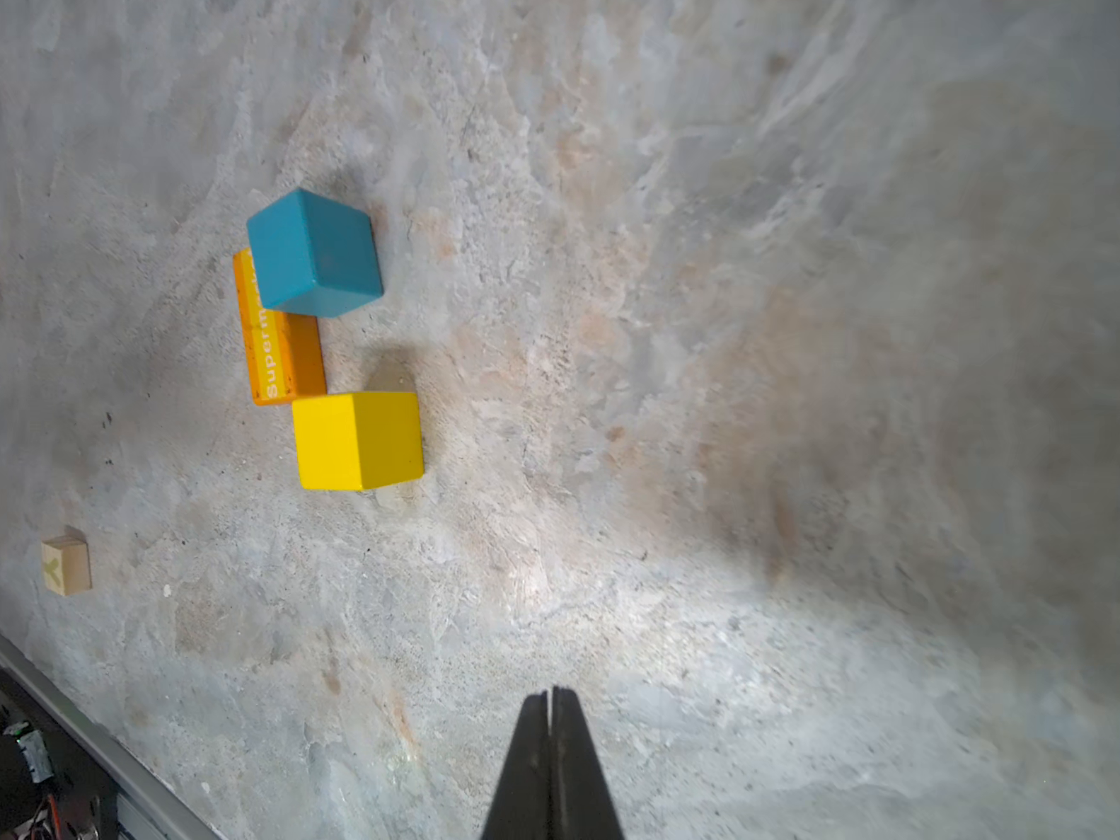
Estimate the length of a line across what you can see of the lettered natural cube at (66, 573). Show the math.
Real size: about 3.6 cm
Endpoints: (63, 536), (68, 594)
Size in the image = sqrt((68 - 63)^2 + (594 - 536)^2) = 58 px
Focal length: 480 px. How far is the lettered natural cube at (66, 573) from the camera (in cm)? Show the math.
Depth = focal length * real size / size in the image = 480 * 3.6 / 58 = 29.8 cm
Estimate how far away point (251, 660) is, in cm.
24.4
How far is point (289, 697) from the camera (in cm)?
23.3
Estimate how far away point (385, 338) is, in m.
0.181
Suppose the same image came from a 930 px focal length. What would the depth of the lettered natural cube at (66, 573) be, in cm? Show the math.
Depth = focal length * real size / size in the image = 930 * 3.6 / 58 = 57.7 cm
